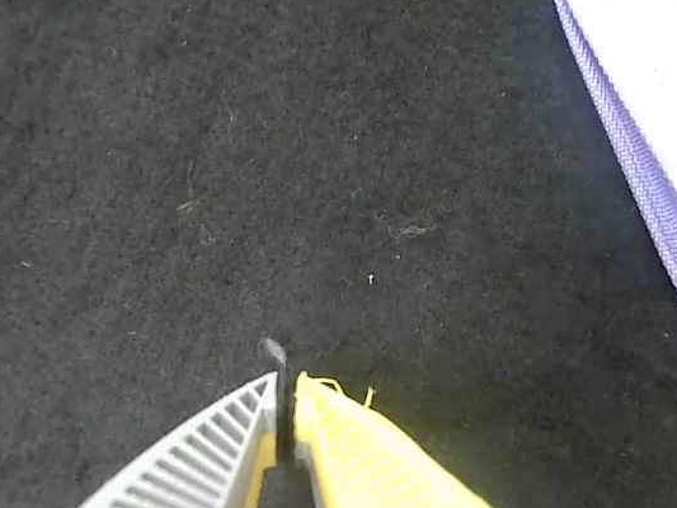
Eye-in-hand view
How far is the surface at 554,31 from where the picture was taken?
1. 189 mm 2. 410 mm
1
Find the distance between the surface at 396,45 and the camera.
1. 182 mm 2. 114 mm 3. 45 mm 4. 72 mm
1
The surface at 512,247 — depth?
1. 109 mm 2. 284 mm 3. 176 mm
3
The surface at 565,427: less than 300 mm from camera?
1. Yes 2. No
1
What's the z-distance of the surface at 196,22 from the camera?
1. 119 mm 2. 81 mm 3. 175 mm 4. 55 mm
3
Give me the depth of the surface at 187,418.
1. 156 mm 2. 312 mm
1
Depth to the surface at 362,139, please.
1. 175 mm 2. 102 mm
1
